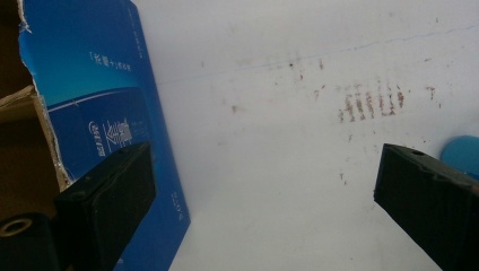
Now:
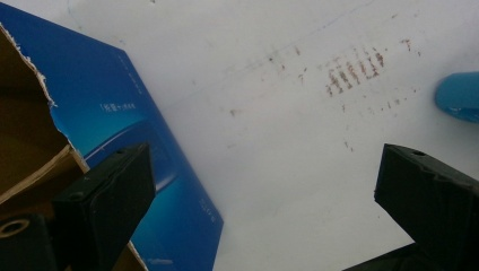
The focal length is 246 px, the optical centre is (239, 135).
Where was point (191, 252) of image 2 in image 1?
[147, 252]
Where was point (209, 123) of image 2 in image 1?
[206, 113]
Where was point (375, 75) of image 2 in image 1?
[391, 113]
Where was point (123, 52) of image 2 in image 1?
[134, 7]
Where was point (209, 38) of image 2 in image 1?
[233, 22]
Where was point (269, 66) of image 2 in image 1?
[287, 71]
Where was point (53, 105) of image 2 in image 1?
[26, 29]
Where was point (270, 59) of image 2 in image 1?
[290, 64]
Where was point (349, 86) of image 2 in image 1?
[362, 117]
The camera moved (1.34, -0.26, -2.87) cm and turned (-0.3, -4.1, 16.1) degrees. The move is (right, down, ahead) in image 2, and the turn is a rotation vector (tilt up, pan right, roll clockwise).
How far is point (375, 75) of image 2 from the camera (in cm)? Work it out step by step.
Same point in image 1: (391, 113)
Lens distortion: small
Without the rotation = (391, 113) rotated by (0.3, 4.1, -16.1) degrees = (403, 65)
Parallax in x = 403 - 375 = 28 px
Pixels from centre = 403 - 239 = 164 px
Depth = (focal length · move right - pixels from centre · move ahead) / parallax = (246 · 1.34 - 164 · (-2.87)) / 28 = (329.64 - (-470.68)) / 28 = 800.32 / 28 = 28.6 cm
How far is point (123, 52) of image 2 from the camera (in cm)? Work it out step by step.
Same point in image 1: (134, 7)
Lens distortion: small
Without the rotation = (134, 7) rotated by (0.3, 4.1, -16.1) degrees = (124, 40)
Parallax in y = 40 - 52 = -12 px
Pixels from centre = 40 - 135 = -95 px
Depth = (focal length · move down - pixels from centre · move ahead) / parallax = (246 · (-0.26) - (-95) · (-2.87)) / (-12) = (-63.96 - 272.65) / (-12) = -336.61 / (-12) = 28.1 cm
